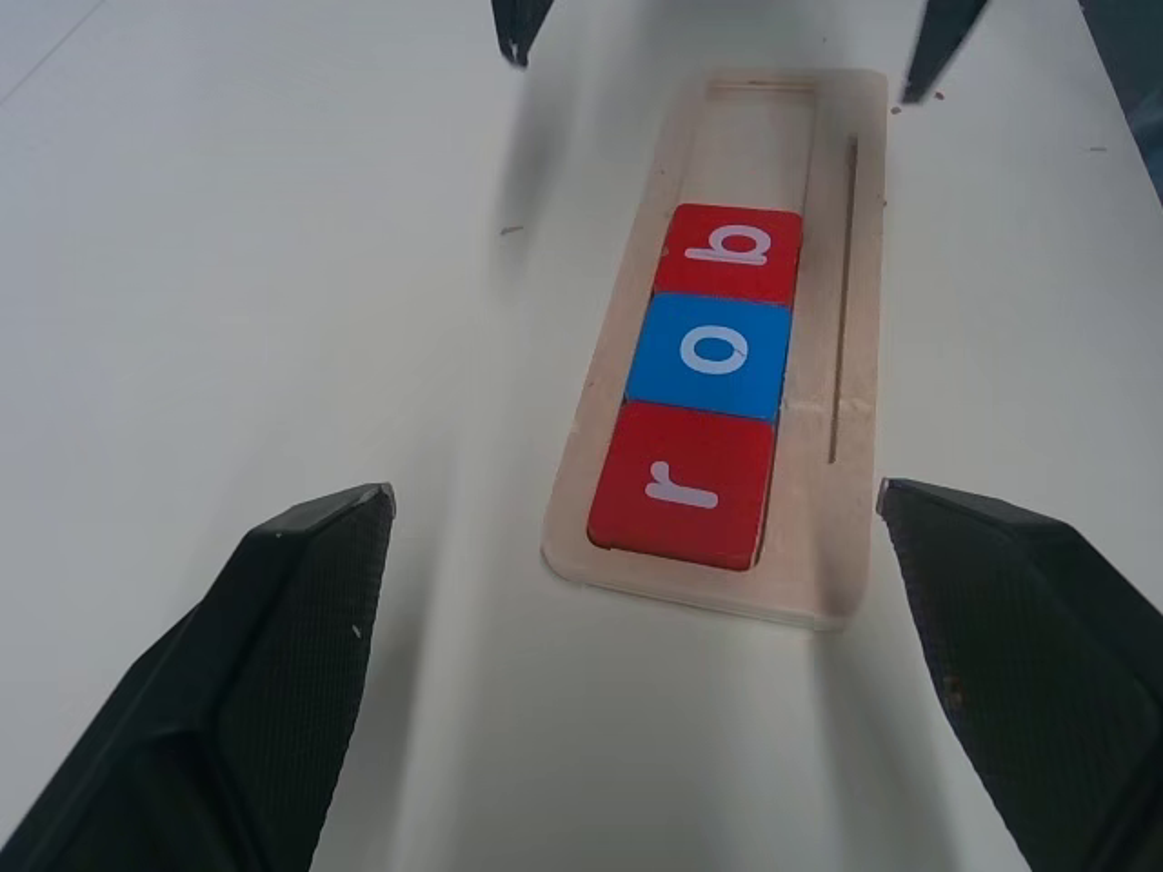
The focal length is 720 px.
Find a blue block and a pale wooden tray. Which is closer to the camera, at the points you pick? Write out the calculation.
Blue block: at (713, 353), depth ≈ 13.8 cm
Pale wooden tray: at (753, 137), depth ≈ 18.7 cm
Depths: 13.8 < 18.7
Answer: blue block
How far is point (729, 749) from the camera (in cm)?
11.0
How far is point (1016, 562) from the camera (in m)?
0.072
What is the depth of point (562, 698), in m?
0.117
